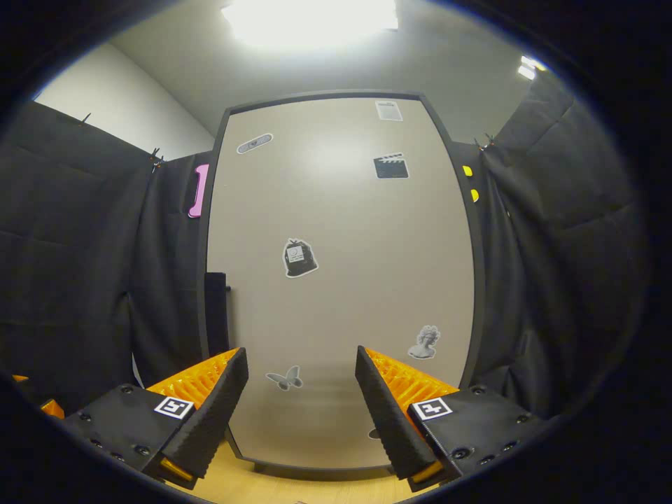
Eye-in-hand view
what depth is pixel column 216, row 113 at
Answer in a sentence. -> The range from the camera to pixel column 216, row 113 is 168.8 centimetres.
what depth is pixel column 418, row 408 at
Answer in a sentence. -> The range from the camera to pixel column 418, row 408 is 6.6 centimetres.
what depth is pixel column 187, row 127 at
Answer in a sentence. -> The range from the camera to pixel column 187, row 127 is 168.2 centimetres.
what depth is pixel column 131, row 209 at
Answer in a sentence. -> The range from the camera to pixel column 131, row 209 is 79.7 centimetres.
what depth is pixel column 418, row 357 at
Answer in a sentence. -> The range from the camera to pixel column 418, row 357 is 21.6 centimetres.
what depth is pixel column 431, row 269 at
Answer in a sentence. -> The range from the camera to pixel column 431, row 269 is 23.2 centimetres.
